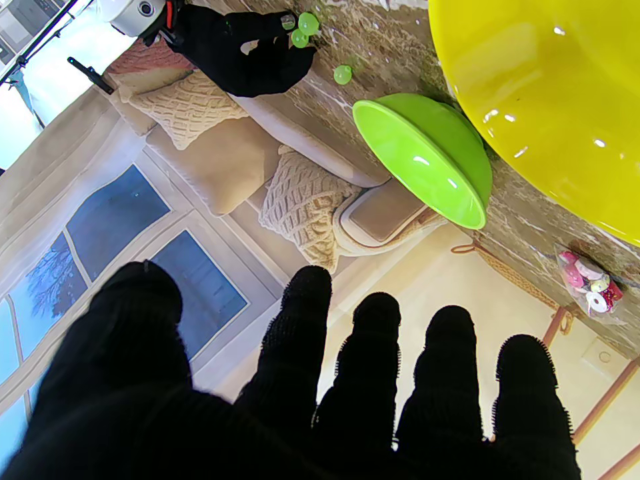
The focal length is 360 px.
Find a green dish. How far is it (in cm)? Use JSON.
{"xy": [425, 142], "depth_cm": 24.3}
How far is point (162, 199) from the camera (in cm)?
74.6
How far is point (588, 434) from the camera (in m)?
0.469
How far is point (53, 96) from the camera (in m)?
2.303
